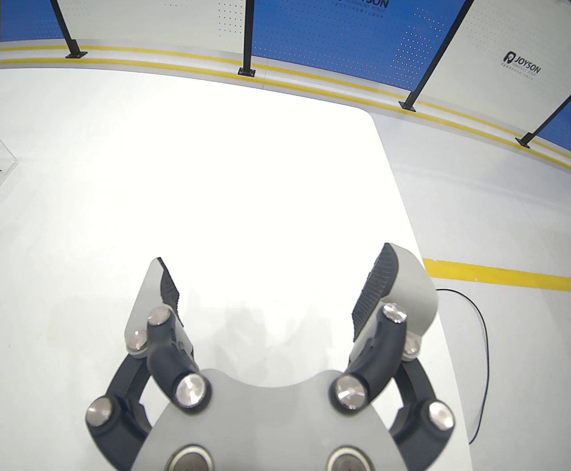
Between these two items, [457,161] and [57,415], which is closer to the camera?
[57,415]

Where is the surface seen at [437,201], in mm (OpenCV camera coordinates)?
(1000, -187, 1330)

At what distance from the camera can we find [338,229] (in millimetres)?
251

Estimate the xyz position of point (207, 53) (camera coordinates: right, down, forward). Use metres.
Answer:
(-0.520, -1.269, 1.472)

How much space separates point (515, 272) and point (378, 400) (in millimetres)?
1560

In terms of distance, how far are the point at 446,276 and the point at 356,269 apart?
112.6 centimetres

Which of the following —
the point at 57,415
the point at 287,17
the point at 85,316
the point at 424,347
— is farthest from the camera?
the point at 287,17

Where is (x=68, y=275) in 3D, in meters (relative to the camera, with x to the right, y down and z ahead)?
(-0.187, 0.039, 0.181)

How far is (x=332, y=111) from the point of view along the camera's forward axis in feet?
1.343

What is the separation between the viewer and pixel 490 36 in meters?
1.438

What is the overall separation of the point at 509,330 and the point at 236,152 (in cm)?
143.3

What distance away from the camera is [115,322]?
0.168m

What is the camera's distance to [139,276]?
7.51 inches

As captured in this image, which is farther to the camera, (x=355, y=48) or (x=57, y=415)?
(x=355, y=48)

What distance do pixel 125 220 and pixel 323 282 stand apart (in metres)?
0.211

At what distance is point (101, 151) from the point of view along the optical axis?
269 millimetres

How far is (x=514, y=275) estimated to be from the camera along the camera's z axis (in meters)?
1.092

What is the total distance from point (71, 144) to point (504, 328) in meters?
1.600

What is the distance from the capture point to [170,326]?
79mm

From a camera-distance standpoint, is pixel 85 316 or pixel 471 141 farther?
pixel 471 141

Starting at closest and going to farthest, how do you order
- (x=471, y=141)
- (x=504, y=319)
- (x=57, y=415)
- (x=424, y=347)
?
(x=57, y=415), (x=424, y=347), (x=504, y=319), (x=471, y=141)

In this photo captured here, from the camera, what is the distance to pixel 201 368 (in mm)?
160

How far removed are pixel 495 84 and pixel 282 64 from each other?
1.922 metres
